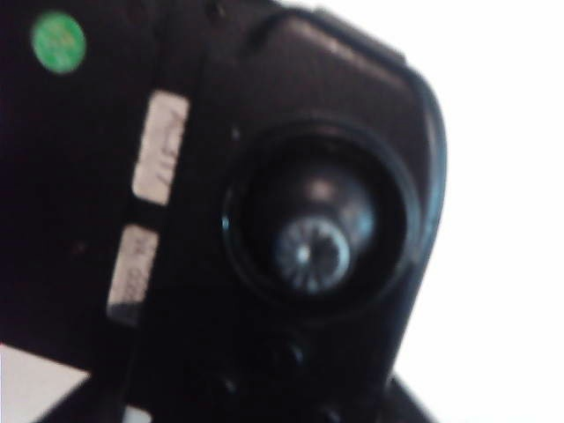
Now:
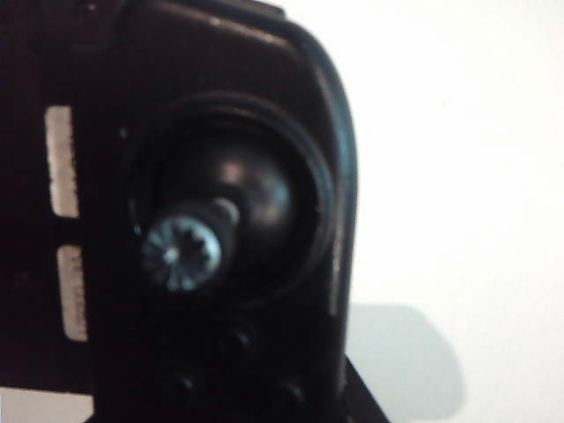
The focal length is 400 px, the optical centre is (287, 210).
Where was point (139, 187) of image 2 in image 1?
moved
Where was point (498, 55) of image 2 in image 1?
out of view
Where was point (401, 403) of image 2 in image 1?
out of view
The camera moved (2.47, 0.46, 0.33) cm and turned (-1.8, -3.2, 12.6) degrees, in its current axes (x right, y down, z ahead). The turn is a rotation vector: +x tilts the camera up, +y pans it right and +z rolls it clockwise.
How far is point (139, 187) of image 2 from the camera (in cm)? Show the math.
In image 1: it moved, so can't triangulate
Depth by eye ~ 5.8 cm
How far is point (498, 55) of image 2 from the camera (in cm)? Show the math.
In image 1: out of view, so can't triangulate
Depth by eye ~ 8.2 cm
